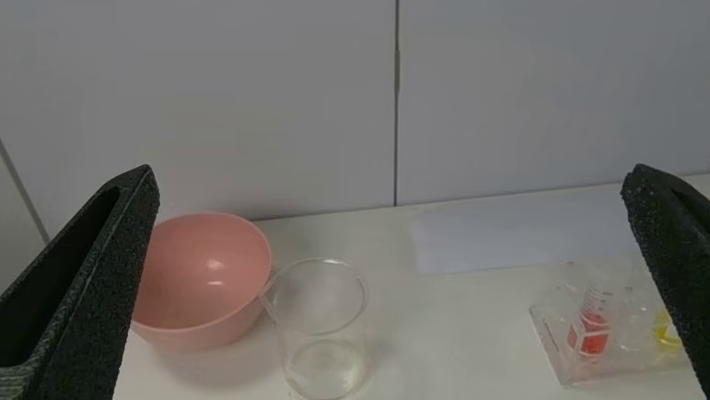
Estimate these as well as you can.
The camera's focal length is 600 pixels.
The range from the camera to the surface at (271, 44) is 55.6 cm.
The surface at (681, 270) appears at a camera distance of 10.0 cm.
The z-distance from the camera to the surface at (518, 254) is 62.4 cm.
